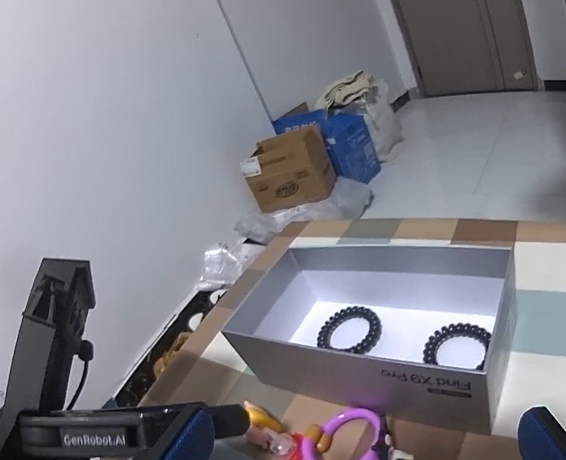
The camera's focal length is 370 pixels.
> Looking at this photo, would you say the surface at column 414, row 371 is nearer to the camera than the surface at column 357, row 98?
yes
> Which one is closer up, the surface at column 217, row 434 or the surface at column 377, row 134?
the surface at column 217, row 434
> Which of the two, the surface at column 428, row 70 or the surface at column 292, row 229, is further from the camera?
the surface at column 428, row 70
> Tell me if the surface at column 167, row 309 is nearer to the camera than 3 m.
yes
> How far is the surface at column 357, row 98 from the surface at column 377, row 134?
0.211 m
